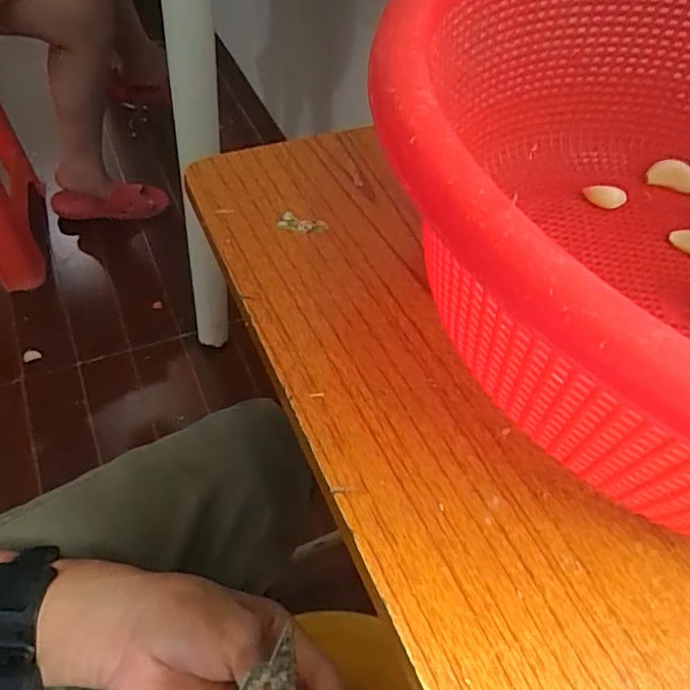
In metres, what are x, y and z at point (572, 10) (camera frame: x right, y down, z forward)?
(0.125, -0.184, 0.330)

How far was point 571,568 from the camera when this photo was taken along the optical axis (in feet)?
0.757

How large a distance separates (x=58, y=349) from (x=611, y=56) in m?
1.049

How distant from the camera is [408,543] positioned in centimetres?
23.0

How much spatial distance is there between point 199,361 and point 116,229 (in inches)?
15.00

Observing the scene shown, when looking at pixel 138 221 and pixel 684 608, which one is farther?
pixel 138 221

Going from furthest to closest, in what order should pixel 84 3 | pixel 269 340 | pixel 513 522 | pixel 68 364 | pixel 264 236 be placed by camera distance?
pixel 68 364 > pixel 84 3 > pixel 264 236 > pixel 269 340 > pixel 513 522

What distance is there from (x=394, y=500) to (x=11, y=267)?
45.56 inches

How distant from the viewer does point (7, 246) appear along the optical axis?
3.720ft

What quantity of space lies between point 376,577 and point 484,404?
0.092 meters

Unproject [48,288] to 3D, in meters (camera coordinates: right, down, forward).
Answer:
(-0.602, -0.115, 1.189)

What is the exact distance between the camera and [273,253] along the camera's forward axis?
12.41 inches

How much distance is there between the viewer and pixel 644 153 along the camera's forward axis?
0.387 metres

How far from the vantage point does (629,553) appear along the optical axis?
0.237 metres

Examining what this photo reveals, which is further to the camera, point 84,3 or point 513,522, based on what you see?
point 84,3

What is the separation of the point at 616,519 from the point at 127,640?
248mm

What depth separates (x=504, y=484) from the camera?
250 mm

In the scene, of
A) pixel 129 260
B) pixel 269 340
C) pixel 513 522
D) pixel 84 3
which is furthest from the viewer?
pixel 129 260

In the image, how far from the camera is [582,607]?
0.729ft

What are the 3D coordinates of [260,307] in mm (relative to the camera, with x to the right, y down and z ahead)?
(-42, -19, 293)

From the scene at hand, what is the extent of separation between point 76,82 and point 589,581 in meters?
1.209

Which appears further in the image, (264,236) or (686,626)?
(264,236)

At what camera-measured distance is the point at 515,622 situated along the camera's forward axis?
0.710 feet
